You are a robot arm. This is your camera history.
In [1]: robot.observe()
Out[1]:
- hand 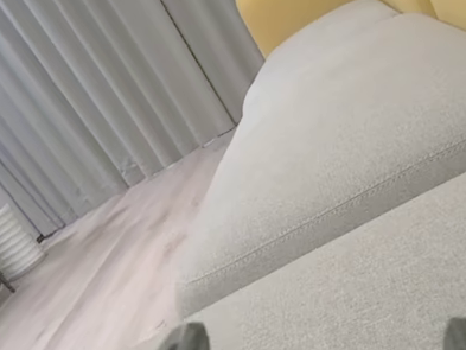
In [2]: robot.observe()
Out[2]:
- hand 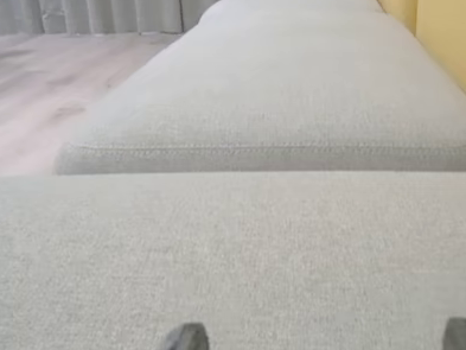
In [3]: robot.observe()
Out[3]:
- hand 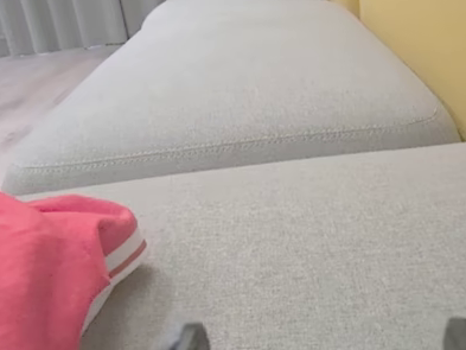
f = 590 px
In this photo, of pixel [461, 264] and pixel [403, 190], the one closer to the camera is pixel [461, 264].
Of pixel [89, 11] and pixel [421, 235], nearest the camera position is pixel [421, 235].
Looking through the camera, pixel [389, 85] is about 0.8 metres away.
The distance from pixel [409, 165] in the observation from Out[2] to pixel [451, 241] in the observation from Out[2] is 0.4 metres.
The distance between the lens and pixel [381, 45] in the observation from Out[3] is 1.0 metres.
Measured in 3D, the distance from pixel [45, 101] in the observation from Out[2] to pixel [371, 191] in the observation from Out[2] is 2.2 metres.
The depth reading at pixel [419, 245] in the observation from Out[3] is 0.3 metres.
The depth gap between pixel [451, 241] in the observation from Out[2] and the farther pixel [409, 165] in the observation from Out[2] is 0.3 metres.
